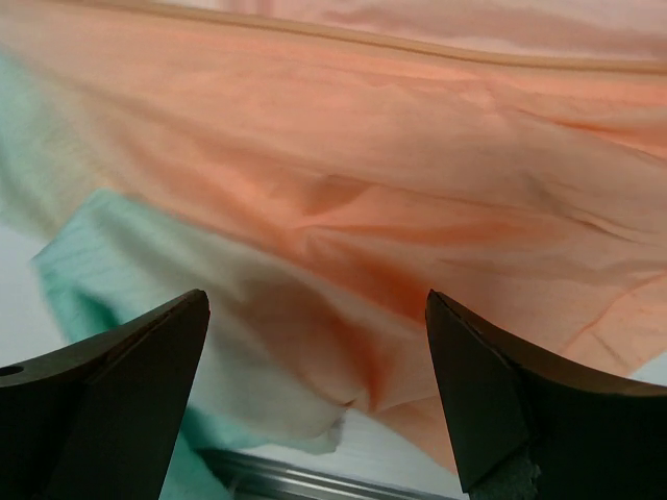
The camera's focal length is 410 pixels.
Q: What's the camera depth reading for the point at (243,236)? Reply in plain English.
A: Estimated at 7.4 inches.
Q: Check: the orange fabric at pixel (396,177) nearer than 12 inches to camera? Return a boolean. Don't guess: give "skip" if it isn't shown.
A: True
